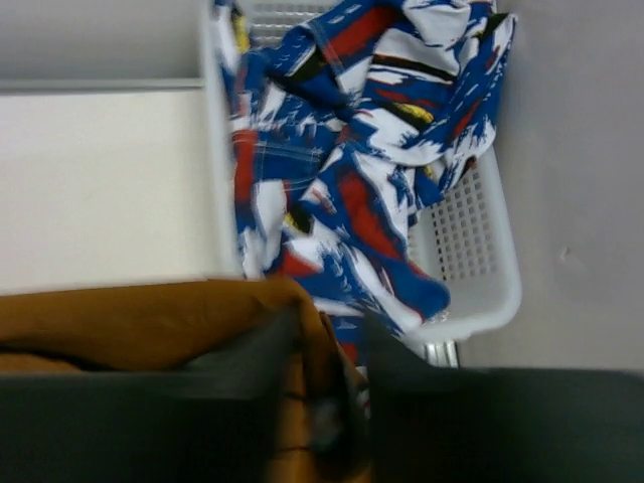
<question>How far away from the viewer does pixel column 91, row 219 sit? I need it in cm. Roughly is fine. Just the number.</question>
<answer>40</answer>
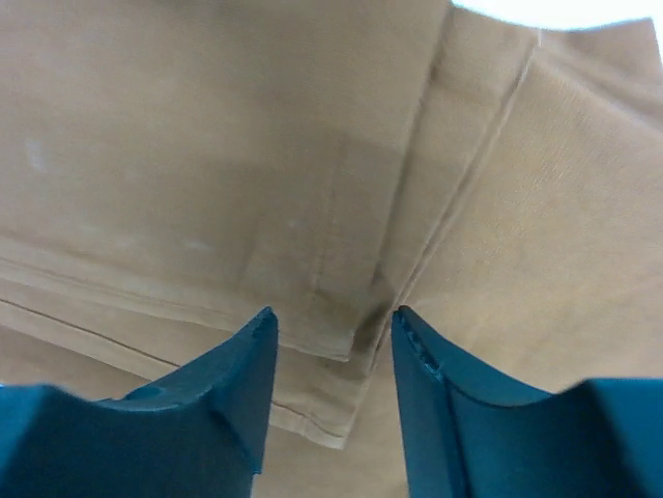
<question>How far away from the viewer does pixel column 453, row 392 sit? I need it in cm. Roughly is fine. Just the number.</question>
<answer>7</answer>
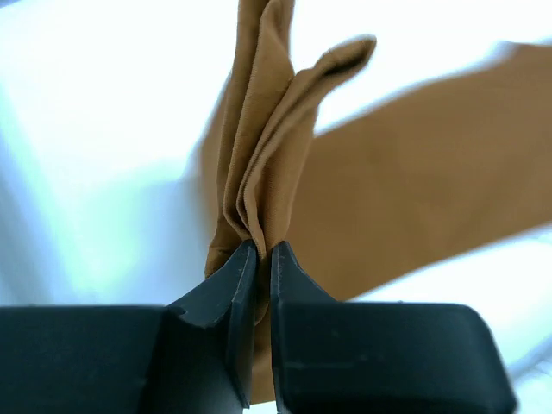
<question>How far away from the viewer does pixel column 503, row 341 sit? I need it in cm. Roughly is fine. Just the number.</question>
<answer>44</answer>
